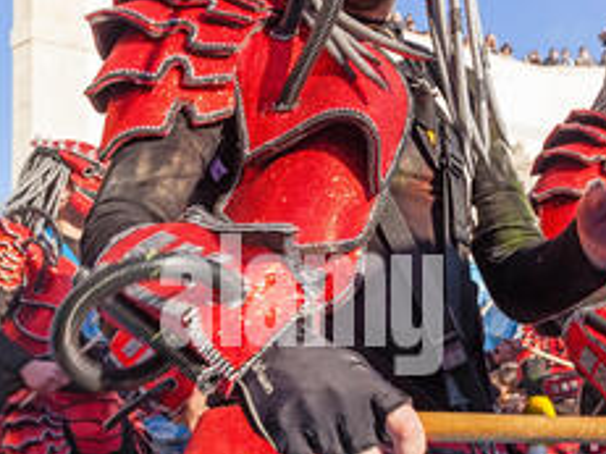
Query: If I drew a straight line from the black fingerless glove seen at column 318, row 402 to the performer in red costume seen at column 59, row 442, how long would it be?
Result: 2.45 meters.
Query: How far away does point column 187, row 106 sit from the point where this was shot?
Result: 2.01 meters.
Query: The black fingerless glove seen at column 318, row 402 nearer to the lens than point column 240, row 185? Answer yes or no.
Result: Yes.
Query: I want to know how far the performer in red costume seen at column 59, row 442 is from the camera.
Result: 4.00 meters.
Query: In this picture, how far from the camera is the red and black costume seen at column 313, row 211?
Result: 1.99 meters.
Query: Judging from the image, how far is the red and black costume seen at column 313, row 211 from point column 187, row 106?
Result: 0.22 meters.
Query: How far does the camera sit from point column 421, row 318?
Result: 2.09 meters.
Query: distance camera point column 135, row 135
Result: 1.99 meters.
